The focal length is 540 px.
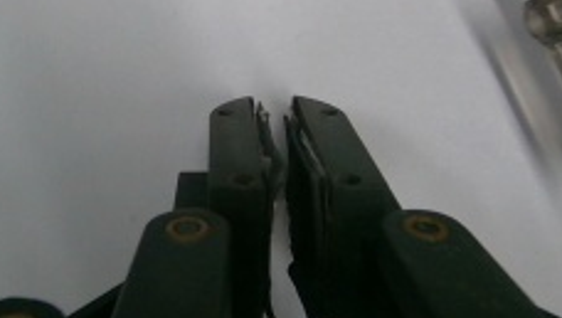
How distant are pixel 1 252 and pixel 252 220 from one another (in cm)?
7.1

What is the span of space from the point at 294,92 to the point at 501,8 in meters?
0.048

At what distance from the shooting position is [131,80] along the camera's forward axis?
0.381 ft

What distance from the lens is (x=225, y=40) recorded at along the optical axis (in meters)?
0.117

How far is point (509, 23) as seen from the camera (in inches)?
4.59

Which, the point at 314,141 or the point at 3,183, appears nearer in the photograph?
the point at 314,141

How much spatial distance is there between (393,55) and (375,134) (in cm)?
1.7

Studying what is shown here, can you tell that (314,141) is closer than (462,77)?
Yes

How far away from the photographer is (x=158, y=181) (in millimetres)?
113

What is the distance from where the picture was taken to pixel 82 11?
11.7cm

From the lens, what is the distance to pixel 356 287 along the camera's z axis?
7.7cm

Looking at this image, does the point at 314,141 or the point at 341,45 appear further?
the point at 341,45

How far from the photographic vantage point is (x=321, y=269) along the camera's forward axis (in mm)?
77

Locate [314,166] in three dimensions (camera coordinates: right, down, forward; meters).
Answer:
(0.005, 0.001, 0.083)

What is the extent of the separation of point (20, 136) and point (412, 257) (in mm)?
91

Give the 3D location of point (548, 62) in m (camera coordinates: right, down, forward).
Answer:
(0.055, -0.020, 0.116)

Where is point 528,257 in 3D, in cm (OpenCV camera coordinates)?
(4.9, 1.9, 11.5)

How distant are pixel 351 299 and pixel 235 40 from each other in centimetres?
6.3

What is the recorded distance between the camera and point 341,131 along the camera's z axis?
8.6cm

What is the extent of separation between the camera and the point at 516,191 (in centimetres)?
11.5
